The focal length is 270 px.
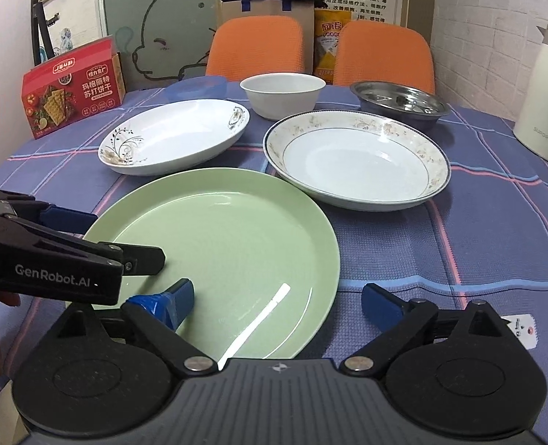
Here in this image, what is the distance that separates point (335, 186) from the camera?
0.764 feet

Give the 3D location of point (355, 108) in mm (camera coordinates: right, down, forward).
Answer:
(125, -175, 381)

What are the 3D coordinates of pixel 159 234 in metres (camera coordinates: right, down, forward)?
(-0.088, 0.010, 0.195)

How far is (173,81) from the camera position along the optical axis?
143.0 cm

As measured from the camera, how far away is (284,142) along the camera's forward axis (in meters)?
0.265

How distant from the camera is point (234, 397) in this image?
0.046 m

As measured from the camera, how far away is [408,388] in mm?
44

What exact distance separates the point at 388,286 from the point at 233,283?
0.316ft

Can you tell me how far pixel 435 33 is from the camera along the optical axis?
2.967 ft

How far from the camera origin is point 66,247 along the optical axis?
0.290 feet

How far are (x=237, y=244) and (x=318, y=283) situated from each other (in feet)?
0.213

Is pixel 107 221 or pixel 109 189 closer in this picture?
pixel 107 221

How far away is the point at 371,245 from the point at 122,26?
6.183 ft

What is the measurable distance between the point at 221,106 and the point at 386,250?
27.1 centimetres

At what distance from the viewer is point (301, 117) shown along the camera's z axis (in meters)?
0.284

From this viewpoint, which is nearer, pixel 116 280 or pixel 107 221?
pixel 116 280

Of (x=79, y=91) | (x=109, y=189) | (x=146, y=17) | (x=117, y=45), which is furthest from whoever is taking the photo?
(x=117, y=45)
